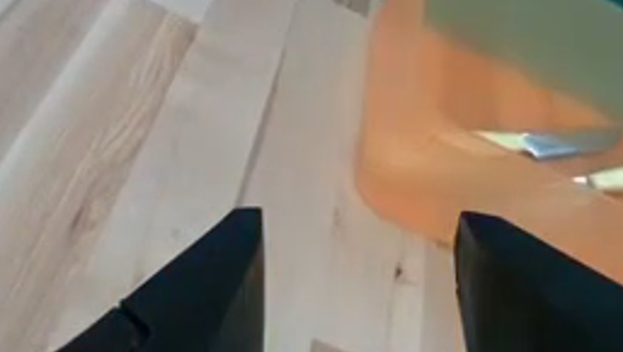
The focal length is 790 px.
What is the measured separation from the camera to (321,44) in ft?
1.396

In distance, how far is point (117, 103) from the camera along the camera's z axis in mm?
329

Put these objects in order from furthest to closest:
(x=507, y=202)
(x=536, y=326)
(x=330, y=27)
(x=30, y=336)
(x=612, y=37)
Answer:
(x=612, y=37), (x=330, y=27), (x=507, y=202), (x=30, y=336), (x=536, y=326)

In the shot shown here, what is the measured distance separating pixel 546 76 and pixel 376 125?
0.178 metres

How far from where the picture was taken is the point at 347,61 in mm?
426

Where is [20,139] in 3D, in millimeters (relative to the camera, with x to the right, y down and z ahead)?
(-110, -14, 294)

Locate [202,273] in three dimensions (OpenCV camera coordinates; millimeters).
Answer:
(-12, 10, 85)

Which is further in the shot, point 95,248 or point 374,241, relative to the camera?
point 374,241

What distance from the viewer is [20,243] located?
268mm

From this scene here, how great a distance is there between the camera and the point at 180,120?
0.340 metres

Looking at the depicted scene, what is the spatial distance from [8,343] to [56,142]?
0.280 feet

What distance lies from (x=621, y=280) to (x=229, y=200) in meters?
0.185

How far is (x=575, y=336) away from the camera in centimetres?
7.2

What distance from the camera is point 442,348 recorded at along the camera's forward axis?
329mm

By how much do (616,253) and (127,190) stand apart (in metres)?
0.216

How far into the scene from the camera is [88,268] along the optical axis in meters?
0.275

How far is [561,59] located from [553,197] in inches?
7.04

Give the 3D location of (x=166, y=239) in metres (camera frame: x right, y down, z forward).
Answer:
(-0.055, 0.023, 0.298)

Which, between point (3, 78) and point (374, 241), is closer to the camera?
point (3, 78)

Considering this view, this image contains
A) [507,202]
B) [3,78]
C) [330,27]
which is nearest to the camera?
[3,78]

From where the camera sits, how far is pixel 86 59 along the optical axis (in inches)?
13.18

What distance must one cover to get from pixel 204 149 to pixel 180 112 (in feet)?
0.069

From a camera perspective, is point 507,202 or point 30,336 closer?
point 30,336
